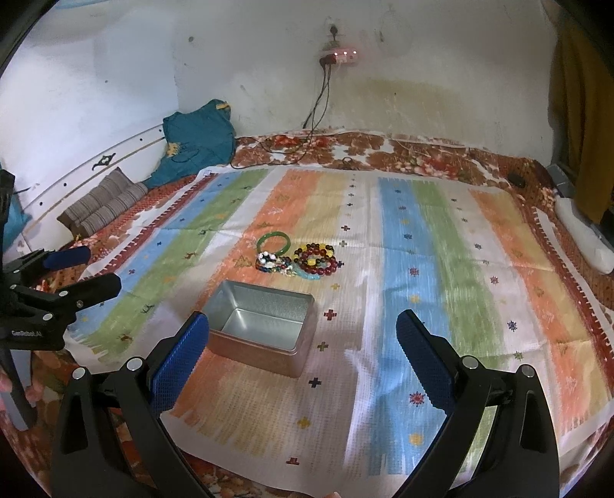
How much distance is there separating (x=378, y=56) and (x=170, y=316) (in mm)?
1174

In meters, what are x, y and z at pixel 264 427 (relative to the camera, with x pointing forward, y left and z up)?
(0.214, 0.049, -0.205)

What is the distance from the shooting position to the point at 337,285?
0.40 meters

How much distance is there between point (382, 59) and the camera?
0.74m

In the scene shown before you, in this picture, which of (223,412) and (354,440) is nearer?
(354,440)

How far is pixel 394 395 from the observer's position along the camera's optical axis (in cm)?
24.4

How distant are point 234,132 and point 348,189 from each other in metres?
0.84

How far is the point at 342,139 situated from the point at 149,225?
2.810 ft

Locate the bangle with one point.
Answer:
(273, 241)

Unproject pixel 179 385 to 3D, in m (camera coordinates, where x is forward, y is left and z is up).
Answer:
(0.073, 0.051, -0.054)

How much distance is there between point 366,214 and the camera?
0.57 meters

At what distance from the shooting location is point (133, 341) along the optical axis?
302 millimetres

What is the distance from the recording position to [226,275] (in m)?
0.43

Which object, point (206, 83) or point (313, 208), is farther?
point (206, 83)

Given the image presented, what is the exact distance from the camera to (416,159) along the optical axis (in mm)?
822

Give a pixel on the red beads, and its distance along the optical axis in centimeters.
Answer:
(317,259), 43.2 centimeters

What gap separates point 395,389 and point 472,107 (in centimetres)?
115.3

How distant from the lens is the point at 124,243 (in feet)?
1.79

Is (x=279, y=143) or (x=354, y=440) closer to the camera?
(x=354, y=440)
